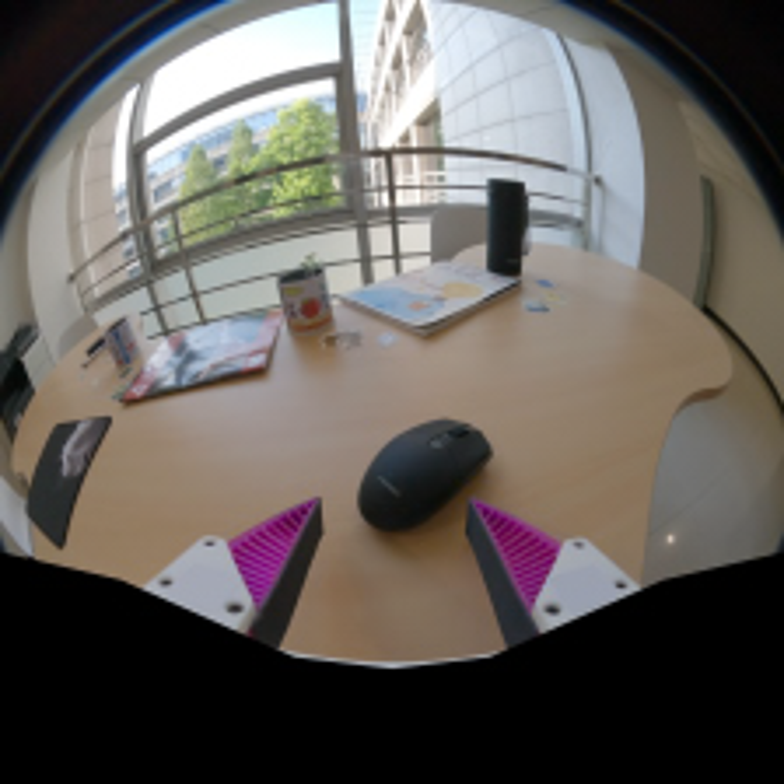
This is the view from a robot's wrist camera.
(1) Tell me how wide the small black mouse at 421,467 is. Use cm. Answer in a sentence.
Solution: Width-wise, the small black mouse at 421,467 comes in at 5.3 centimeters.
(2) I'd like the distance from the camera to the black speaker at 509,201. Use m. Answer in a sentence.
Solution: From the lens, the black speaker at 509,201 is about 0.490 meters away.
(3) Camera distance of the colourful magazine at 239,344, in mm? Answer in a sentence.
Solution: The distance from the camera to the colourful magazine at 239,344 is 416 millimeters.
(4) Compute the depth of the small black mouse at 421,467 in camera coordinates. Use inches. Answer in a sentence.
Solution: The range from the camera to the small black mouse at 421,467 is 7.8 inches.
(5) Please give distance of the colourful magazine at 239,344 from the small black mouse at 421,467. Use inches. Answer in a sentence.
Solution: Measured point to point, the colourful magazine at 239,344 and the small black mouse at 421,467 are 13.8 inches apart.
